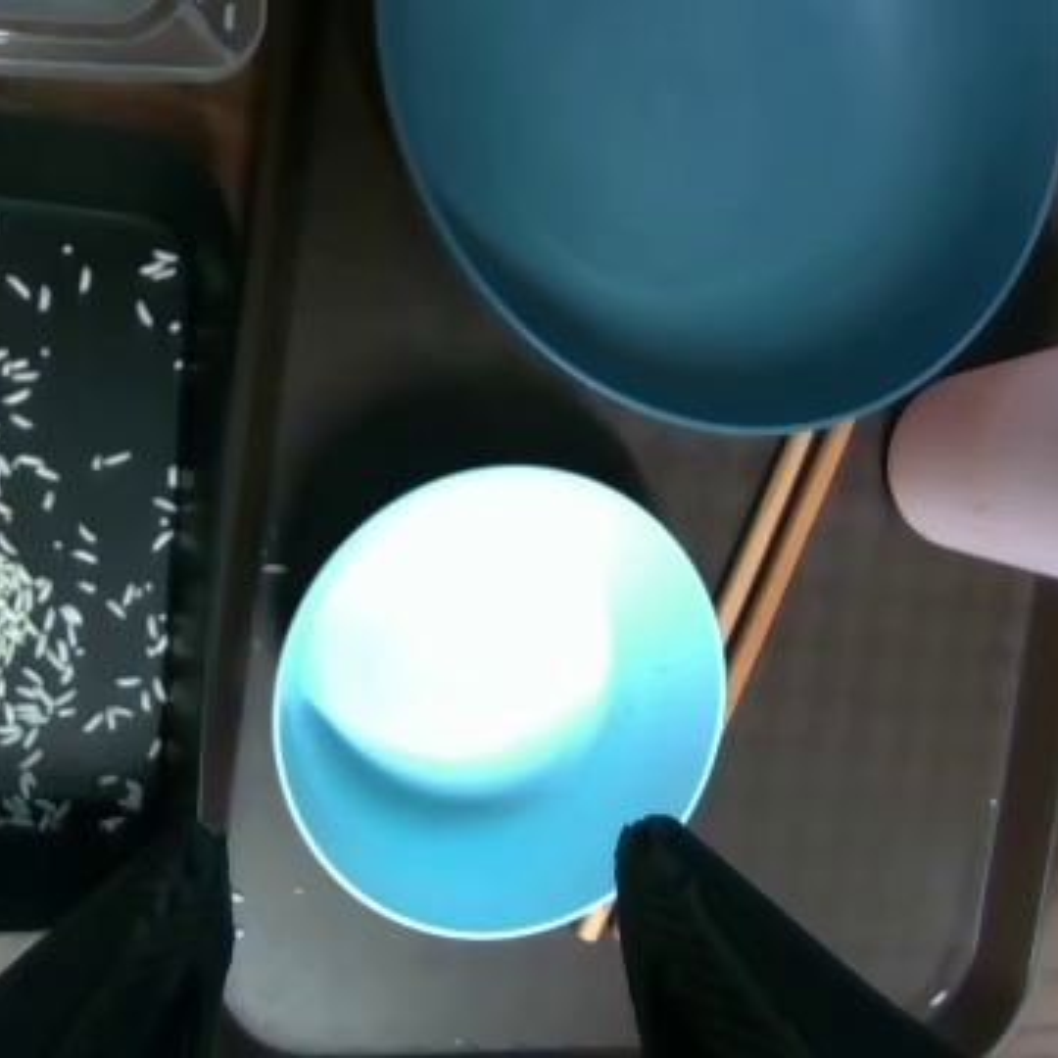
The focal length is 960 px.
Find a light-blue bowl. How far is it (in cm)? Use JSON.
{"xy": [462, 812], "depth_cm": 28.0}
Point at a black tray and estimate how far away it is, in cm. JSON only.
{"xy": [889, 789], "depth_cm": 32.7}
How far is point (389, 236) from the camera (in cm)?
27.0
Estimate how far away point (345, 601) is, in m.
0.270
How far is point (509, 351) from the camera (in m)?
0.281
